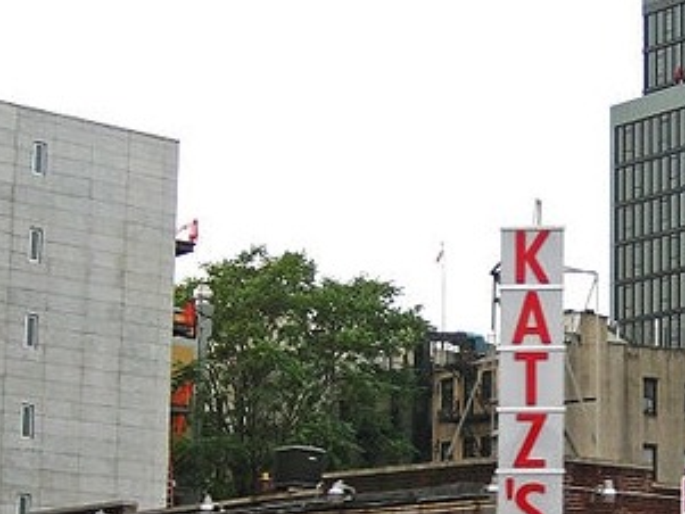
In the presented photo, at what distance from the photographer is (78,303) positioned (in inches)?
2837

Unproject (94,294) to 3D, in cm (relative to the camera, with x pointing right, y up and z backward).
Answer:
(-971, -153, -7247)

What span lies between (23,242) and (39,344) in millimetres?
3967

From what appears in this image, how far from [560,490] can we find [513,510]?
0.87m

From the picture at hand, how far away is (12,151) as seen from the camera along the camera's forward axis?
71.1 m

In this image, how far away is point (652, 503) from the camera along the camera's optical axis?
1245 inches

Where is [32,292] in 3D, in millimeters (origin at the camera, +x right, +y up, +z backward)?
(-11809, -1410, -70867)

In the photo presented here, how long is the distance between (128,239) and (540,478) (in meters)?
46.0

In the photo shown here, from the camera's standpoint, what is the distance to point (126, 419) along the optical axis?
7268 centimetres

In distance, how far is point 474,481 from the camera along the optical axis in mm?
33236

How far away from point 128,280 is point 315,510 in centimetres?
4084

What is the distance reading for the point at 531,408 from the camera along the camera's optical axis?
30151 millimetres

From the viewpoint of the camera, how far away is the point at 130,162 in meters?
74.3

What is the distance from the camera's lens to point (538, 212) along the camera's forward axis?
1293 inches

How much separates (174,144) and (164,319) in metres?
7.28

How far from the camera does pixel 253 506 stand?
36.0 metres

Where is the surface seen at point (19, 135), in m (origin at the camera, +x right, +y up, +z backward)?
(-12.30, 4.60, -71.31)

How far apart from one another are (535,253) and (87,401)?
4258 centimetres
